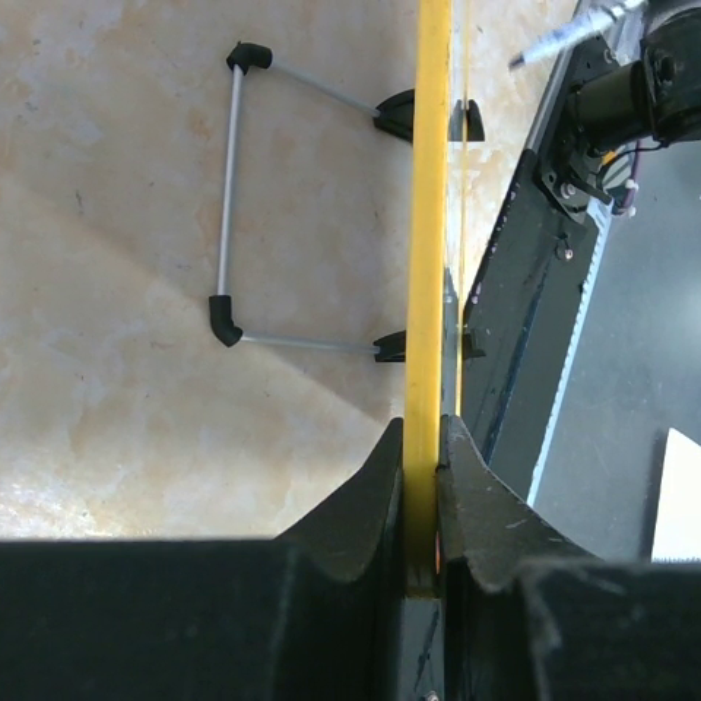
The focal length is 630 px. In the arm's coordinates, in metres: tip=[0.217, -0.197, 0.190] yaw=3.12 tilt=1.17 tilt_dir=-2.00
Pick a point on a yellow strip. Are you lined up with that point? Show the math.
Yellow strip: at (424, 339)
Spot straight below the gripper: (147, 433)
Offset right in the picture ≈ -0.025 m, ignoring height (the point only appears right of the landing spot because of the viewpoint)
Offset up in the picture ≈ 0.016 m
Picture right, in the arm's axes = (cos(yaw), sin(yaw)) = (cos(3.12), sin(3.12)) = (-1.000, 0.022)
Picture up, in the arm's axes = (-sin(yaw), cos(yaw)) = (-0.022, -1.000)
Move = offset right · picture right + offset up · picture up = -0.025 · (-1.000, 0.022) + 0.016 · (-0.022, -1.000) = (0.025, -0.017) m
Goal = tip + move = (0.217, -0.197) + (0.025, -0.017) = (0.242, -0.214) m
Distance to move = √(0.025² + (-0.017)²) = 0.030 m
Lined up (within 0.02 m)? 0.030 ≥ 0.02, so no
